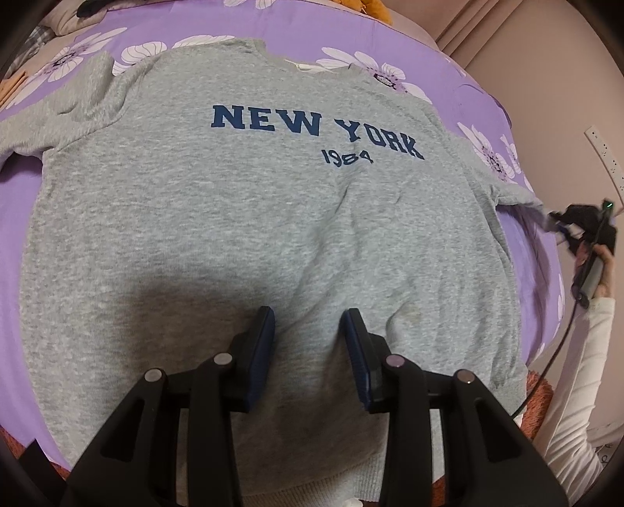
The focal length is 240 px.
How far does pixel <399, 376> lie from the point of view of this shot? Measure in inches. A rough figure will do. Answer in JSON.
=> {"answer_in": 3}
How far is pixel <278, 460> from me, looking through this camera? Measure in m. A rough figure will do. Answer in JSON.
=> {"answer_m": 0.08}
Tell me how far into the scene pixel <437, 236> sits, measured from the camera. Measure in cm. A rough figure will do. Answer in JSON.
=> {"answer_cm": 18}
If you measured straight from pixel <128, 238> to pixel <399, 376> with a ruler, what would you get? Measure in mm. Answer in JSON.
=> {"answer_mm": 131}
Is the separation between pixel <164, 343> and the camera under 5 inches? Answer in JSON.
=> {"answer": true}
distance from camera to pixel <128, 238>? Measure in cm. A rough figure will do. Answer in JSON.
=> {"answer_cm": 9}
